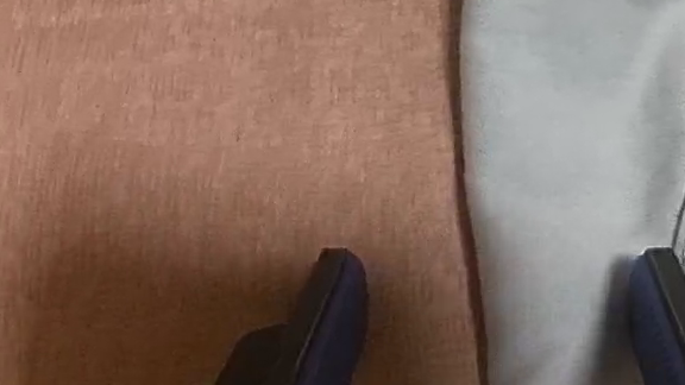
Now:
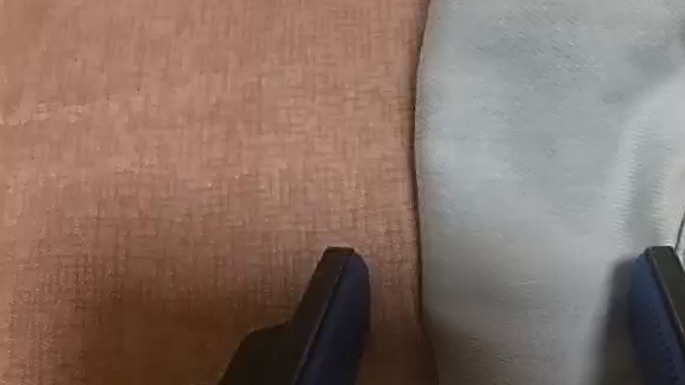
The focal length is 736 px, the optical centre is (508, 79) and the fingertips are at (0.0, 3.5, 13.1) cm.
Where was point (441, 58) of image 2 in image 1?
out of view
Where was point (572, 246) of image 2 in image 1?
[601, 134]
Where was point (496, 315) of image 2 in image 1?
[535, 197]
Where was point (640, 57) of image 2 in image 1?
out of view
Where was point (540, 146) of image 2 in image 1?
[573, 41]
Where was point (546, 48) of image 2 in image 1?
out of view
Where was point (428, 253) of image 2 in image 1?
[469, 137]
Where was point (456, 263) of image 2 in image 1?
[495, 144]
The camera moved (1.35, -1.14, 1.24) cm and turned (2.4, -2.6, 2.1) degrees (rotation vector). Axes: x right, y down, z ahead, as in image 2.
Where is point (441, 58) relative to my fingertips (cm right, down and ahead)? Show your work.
Same point in image 1: out of view, so can't triangulate
Depth by eye ~ 12.7 cm
Right of the camera = (x - centre x) * depth / focal length = (441 - 508) * 12.7 / 736 = -1.2 cm
Down from the camera = (y - centre y) * depth / focal length = (58 - 79) * 12.7 / 736 = -0.4 cm
Offset = (right, down, depth) - fingertips = (-1.2, -0.4, 12.7) - (0.0, 3.5, 13.1) = (-1.2, -3.9, -0.4) cm
If I closed now, would that point be between the fingertips? no
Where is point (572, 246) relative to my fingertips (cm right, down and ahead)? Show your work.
Same point in image 1: (601, 134)
Lens distortion: small
Corrected for the turn = (601, 134) rotated by (-2.4, 2.6, -2.1) degrees = (638, 161)
Disparity in y = 161 - 246 = -85 px
Pixels from centre = 161 - 79 = 82 px
Depth = (focal length * move down - pixels from centre * move ahead) / disparity = (736 * (-1.14) - 82 * 1.24) / (-85) = (-839.04 - 101.68) / (-85) = -940.72 / (-85) = 11.1 cm
Right of the camera = (x - centre x) * depth / focal length = (572 - 508) * 11.1 / 736 = 1.0 cm
Down from the camera = (y - centre y) * depth / focal length = (246 - 79) * 11.1 / 736 = 2.5 cm
Offset = (right, down, depth) - fingertips = (1.0, 2.5, 11.1) - (0.0, 3.5, 13.1) = (1.0, -1.0, -2.0) cm
If I closed now, would that point be between the fingertips? maybe
